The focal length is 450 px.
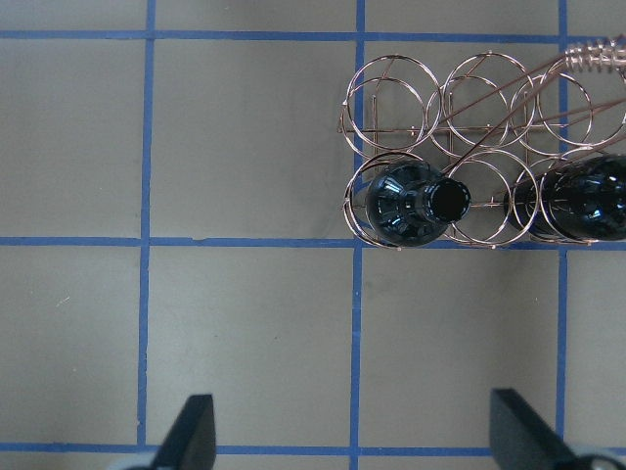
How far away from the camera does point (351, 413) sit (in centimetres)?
52.2

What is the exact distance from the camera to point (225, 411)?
521mm

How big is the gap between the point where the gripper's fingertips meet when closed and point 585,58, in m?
0.185

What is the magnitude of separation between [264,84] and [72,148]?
233 millimetres

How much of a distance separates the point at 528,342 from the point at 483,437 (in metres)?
0.122

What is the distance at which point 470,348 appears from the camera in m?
0.523

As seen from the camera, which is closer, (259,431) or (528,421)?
(528,421)

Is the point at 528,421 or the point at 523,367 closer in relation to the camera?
the point at 528,421

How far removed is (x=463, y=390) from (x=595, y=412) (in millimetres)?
157

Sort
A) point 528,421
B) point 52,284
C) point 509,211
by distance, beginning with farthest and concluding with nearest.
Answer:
1. point 52,284
2. point 509,211
3. point 528,421

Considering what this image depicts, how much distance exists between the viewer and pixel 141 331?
52.0cm

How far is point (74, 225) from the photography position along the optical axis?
51.9 cm

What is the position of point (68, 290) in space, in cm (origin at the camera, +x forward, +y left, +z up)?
(51.9, 28.8, -6.7)

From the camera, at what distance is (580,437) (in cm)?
52.3

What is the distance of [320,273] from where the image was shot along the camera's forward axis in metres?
0.522

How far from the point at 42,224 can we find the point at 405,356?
44.5 centimetres

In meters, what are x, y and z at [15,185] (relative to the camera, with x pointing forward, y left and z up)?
(0.519, 0.350, 0.054)

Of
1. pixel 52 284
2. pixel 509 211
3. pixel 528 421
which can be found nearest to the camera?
pixel 528 421

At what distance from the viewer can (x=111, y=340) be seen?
52.0 cm

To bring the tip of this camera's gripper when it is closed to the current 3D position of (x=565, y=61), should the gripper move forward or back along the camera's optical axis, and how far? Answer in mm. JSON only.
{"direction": "forward", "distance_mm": 52}

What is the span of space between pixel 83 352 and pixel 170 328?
0.341ft

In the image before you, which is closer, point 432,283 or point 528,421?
point 528,421

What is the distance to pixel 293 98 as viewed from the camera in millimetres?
522

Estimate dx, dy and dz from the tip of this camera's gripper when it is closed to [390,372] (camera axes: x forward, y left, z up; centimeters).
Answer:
(36.2, -7.2, -10.2)

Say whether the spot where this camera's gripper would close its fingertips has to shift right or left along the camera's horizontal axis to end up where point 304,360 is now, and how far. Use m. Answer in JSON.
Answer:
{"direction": "left", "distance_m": 0.027}

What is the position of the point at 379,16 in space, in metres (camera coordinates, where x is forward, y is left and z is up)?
(0.524, -0.070, 0.251)

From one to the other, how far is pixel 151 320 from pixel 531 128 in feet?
1.621
